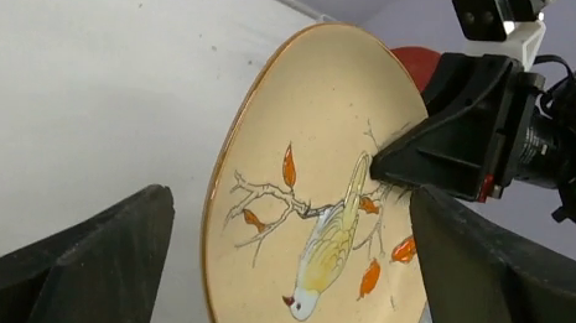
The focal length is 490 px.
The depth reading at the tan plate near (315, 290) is 25.1 cm.
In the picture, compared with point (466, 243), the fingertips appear higher.
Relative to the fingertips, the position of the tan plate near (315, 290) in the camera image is lower.
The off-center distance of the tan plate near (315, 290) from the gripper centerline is 0.9 cm to the right.
